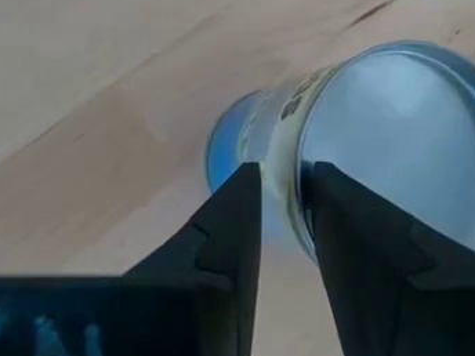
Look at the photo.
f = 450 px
The remaining forward travel before the fingers are even with the can located at (396, 115) is 2.2 centimetres.
You point straight at the can located at (396, 115) after moving 3.4 centimetres to the right and 1.2 centimetres up.
